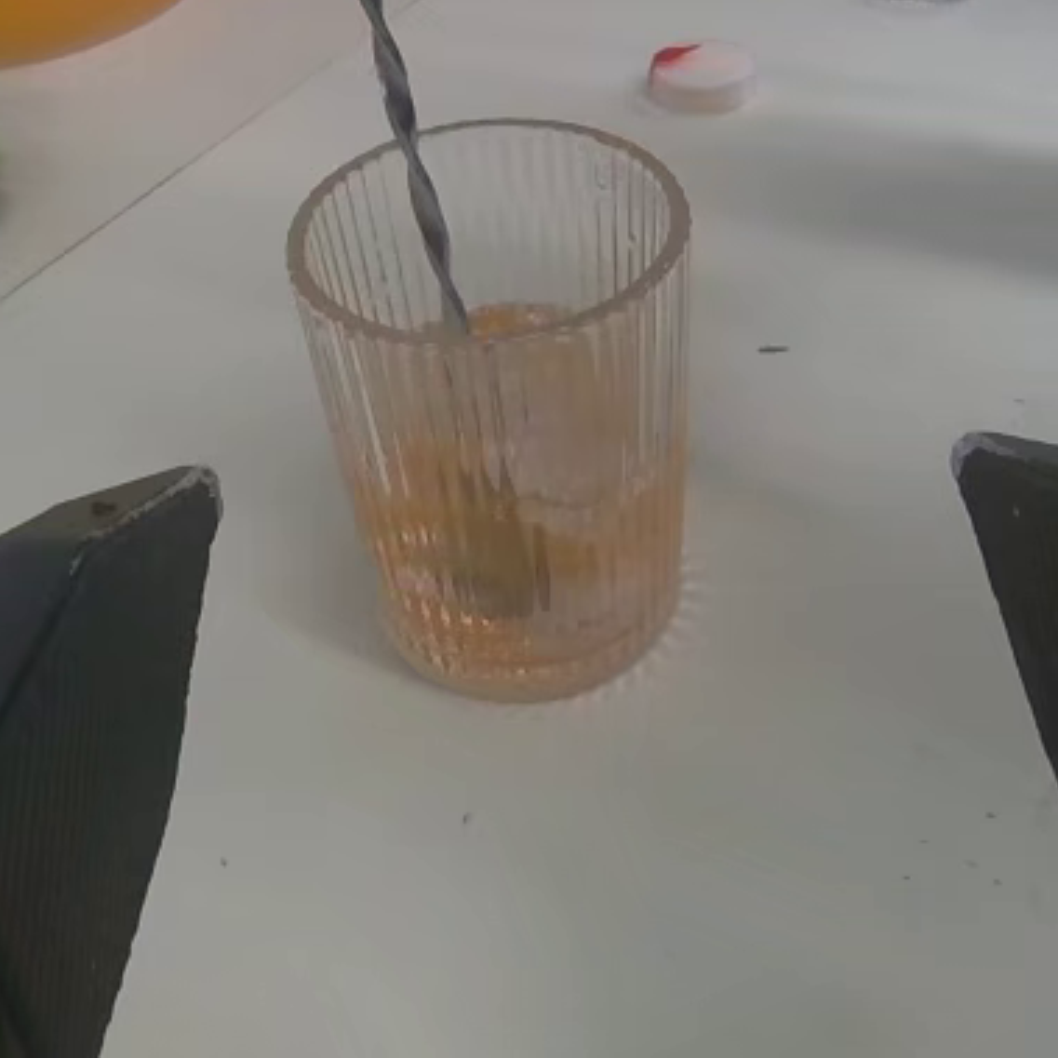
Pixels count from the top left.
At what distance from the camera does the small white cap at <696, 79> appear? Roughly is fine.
It's 39cm away.
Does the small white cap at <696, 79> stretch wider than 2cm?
Yes
